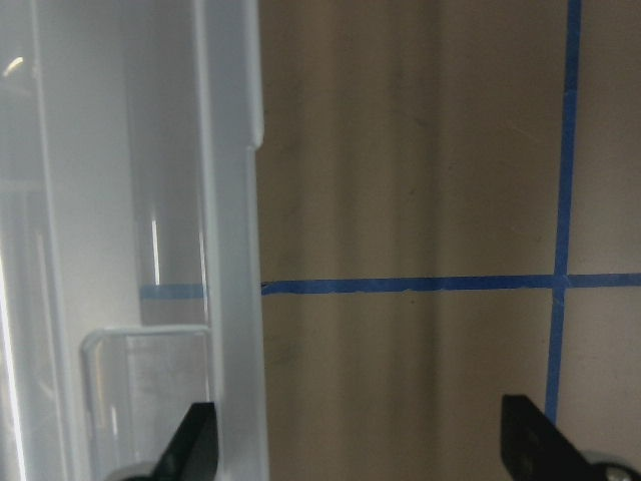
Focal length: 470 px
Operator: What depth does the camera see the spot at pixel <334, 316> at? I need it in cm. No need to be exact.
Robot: The camera is 33 centimetres from the spot at pixel <334, 316>.
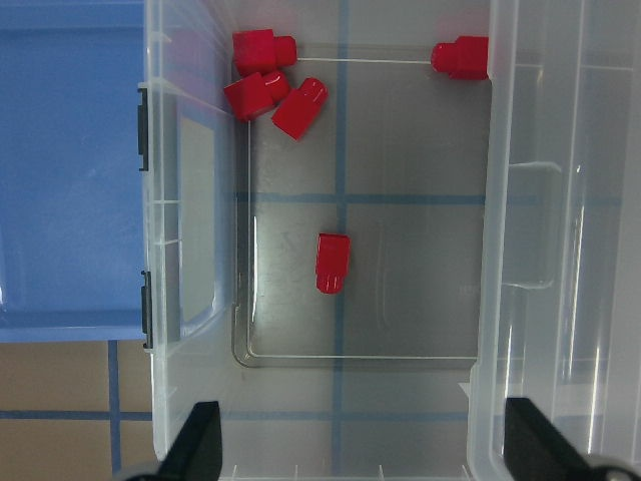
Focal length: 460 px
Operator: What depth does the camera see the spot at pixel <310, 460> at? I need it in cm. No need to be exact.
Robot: The camera is 51 centimetres from the spot at pixel <310, 460>.
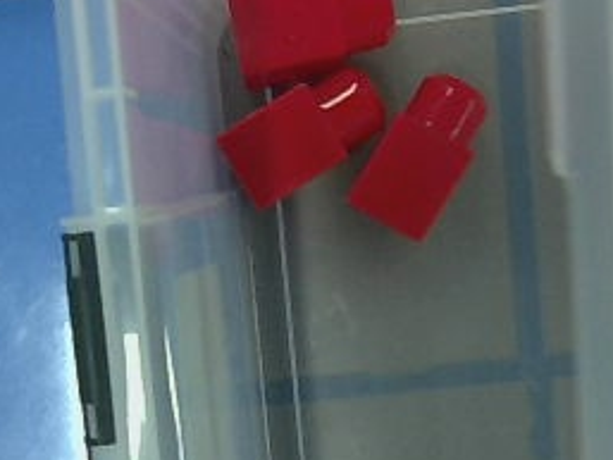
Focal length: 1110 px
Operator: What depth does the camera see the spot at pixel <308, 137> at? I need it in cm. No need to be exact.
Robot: The camera is 40 centimetres from the spot at pixel <308, 137>.
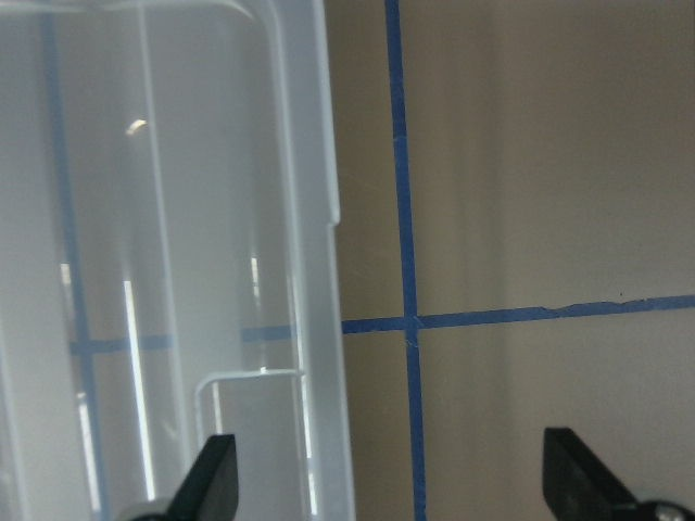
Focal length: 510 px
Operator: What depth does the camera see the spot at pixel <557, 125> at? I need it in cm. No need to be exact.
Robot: The camera is 37 centimetres from the spot at pixel <557, 125>.
